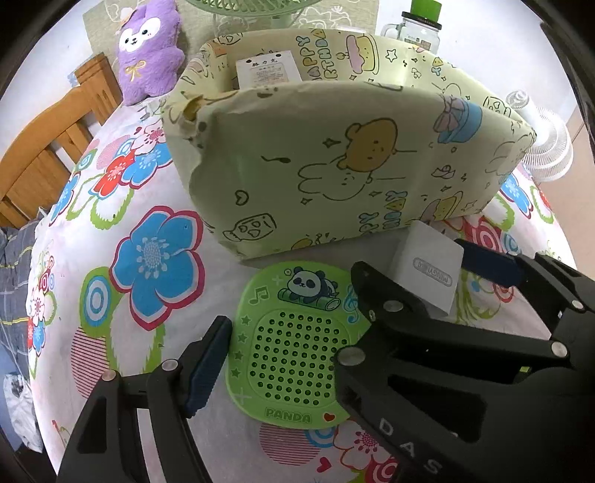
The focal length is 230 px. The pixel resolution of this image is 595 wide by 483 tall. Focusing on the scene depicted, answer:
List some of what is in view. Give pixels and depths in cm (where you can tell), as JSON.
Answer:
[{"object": "wooden chair", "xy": [45, 149]}, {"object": "white fan", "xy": [547, 148]}, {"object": "pale green cartoon-print storage box", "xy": [334, 167], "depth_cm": 7.3}, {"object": "flat green panda speaker", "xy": [293, 352], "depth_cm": 10.9}, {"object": "green lid", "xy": [426, 9]}, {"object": "purple plush toy", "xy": [148, 48]}]

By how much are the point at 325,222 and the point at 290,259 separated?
3.7 cm

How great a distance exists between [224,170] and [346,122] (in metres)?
0.04

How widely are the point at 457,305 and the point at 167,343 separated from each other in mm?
187

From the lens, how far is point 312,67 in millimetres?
142

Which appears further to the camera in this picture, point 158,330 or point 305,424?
point 158,330

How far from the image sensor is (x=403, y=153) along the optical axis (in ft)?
0.23

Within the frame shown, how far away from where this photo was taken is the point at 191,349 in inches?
3.20

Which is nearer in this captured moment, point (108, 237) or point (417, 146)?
point (417, 146)

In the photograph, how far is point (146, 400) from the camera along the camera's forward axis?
5.8 centimetres

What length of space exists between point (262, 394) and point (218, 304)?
57 millimetres

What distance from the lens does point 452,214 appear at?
5.37 inches

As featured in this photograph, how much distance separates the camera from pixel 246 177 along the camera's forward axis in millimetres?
67

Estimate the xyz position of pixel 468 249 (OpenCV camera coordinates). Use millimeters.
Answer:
(108, -7, 118)

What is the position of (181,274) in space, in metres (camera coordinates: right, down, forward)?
(-0.076, 0.009, 0.133)

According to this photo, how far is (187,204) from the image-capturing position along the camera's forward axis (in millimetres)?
155

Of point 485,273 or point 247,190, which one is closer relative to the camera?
point 247,190

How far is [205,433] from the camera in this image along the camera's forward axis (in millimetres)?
94
